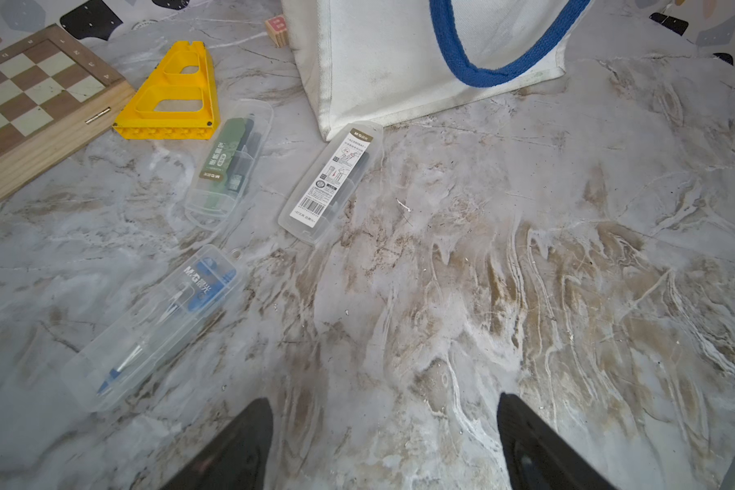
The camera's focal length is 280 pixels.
To line up with the labelled case near (145, 337), the gripper must shift left.
In the plane normal to the approach direction, the tool must move to align with the canvas bag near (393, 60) by 5 millimeters right and 122 millimeters up.
